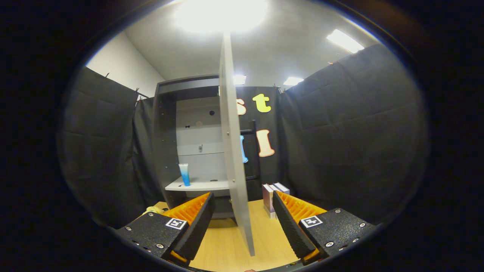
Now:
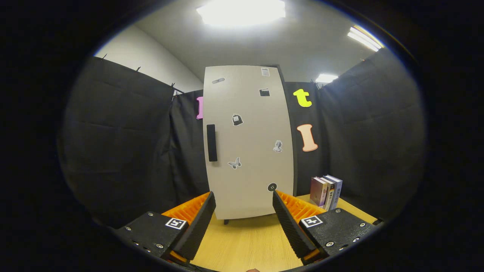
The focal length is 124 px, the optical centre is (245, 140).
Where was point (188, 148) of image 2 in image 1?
[148, 154]
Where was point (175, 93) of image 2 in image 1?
[139, 98]
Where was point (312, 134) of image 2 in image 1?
[269, 140]
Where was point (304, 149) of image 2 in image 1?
[260, 154]
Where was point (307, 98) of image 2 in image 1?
[266, 103]
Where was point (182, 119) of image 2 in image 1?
[144, 125]
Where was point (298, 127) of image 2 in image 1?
[254, 133]
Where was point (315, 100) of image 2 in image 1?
[275, 105]
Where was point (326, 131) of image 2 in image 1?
[284, 136]
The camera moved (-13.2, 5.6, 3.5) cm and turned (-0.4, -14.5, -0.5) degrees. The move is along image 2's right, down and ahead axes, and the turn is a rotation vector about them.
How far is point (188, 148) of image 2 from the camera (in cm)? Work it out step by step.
In image 1: (148, 154)
Lens distortion: too large to triangulate
Depth ~ 111.5 cm
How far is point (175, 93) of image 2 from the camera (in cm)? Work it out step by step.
In image 1: (139, 98)
Lens distortion: too large to triangulate
Depth ~ 140.5 cm
